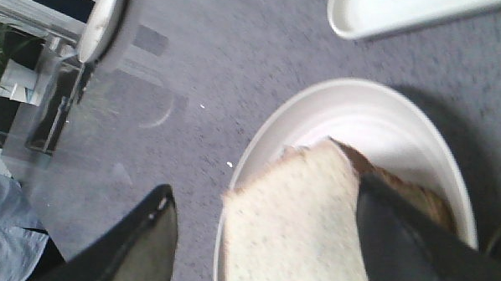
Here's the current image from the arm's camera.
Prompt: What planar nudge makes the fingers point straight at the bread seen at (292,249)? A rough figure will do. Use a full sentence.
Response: Lining up the fingers on the bread seen at (292,249) means moving them 0.01 meters right and 0.08 meters down.

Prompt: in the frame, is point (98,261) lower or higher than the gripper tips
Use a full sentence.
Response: In the frame, point (98,261) appears lower than the gripper tips.

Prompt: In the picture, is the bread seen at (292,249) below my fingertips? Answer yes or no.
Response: Yes.

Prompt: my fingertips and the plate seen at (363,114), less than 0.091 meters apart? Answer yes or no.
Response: no

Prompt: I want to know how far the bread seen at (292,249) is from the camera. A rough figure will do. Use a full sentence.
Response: The camera's distance to the bread seen at (292,249) comes out to 0.22 meters.

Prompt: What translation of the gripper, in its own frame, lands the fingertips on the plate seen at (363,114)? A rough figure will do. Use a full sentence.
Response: The TCP reaches the plate seen at (363,114) after a tool-frame translation of 0.06 meters right, 0.03 meters down and 0.15 meters forward.

